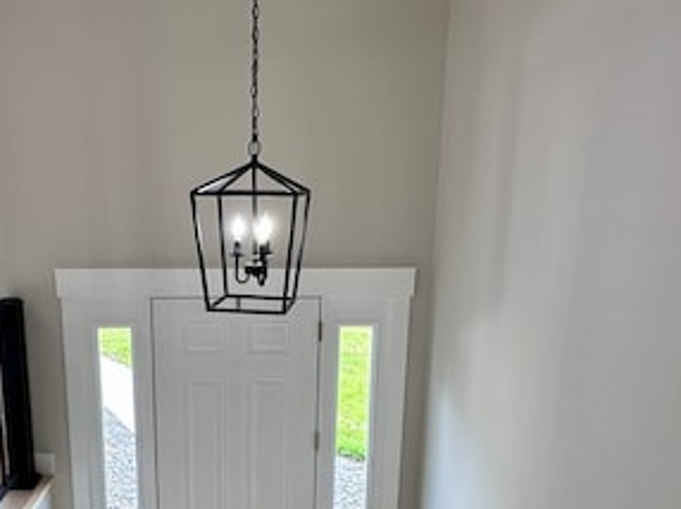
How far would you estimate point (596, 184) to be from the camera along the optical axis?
167 cm

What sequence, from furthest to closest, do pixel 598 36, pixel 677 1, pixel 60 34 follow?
1. pixel 60 34
2. pixel 598 36
3. pixel 677 1

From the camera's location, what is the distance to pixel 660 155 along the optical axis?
144cm

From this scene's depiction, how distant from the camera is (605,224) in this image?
1623 mm

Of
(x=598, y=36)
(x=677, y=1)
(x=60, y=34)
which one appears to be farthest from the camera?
(x=60, y=34)

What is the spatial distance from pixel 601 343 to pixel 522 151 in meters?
0.71

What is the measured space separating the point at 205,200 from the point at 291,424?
1.13m

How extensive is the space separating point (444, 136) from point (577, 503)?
1612 millimetres

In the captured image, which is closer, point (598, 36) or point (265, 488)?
point (598, 36)

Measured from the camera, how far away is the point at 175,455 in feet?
8.86

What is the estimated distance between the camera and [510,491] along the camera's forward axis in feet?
6.61

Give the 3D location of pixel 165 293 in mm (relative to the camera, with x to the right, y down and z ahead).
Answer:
(-806, 185, 2619)

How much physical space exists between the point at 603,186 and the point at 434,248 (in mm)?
1232

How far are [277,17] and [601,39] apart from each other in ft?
4.50

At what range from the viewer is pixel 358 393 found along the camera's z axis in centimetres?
290

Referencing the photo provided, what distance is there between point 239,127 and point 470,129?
918 millimetres

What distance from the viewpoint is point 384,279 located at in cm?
281

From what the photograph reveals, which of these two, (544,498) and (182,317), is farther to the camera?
(182,317)

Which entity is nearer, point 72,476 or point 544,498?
point 544,498

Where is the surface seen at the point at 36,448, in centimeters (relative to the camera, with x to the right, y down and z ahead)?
(-145, 92, 256)

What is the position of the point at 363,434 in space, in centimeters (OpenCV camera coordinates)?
(8, 88, 291)

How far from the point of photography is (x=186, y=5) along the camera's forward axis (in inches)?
101

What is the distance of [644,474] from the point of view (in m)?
1.41
